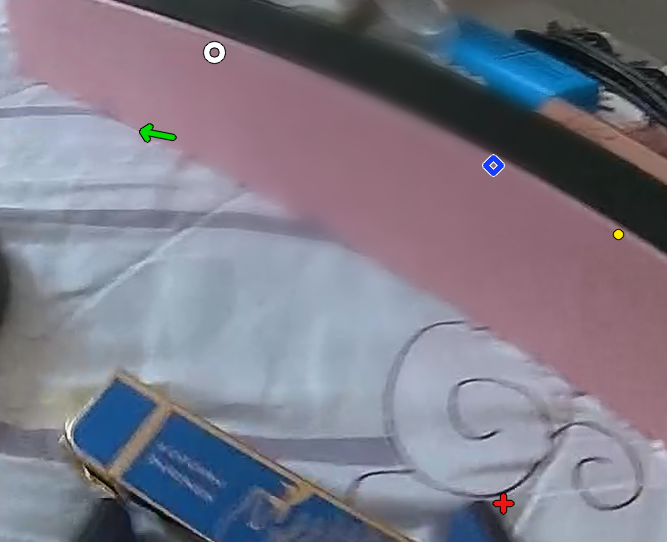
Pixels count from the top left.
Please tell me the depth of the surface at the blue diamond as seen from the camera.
0.126 m
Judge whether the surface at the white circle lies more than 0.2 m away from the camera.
No
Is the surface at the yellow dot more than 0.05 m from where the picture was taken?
Yes
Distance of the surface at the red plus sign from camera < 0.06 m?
No
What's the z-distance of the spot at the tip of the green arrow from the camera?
0.192 m
